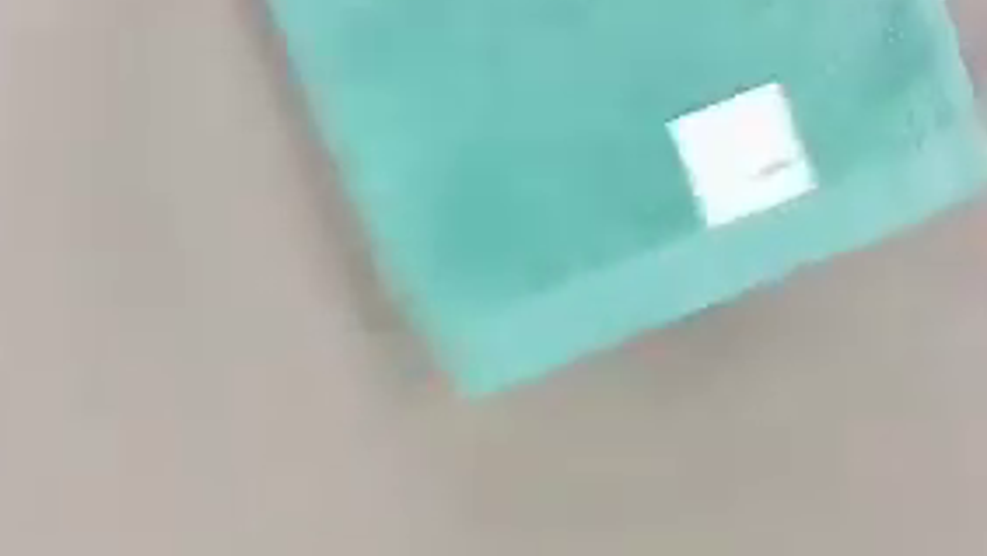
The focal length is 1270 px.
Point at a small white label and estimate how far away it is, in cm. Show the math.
Position in the image: (740, 148)
Edge pixels: (723, 103), (763, 207)
Span in pixels = √((763 − 723)² + (207 − 103)²) = 111 px
True span ≈ 3.2 cm
Depth = focal length × true span / span in pixels = 1270 × 3.2 / 111 = 36.6 cm
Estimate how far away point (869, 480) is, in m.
0.38
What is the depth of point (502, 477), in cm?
36.7
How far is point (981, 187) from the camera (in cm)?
35.2
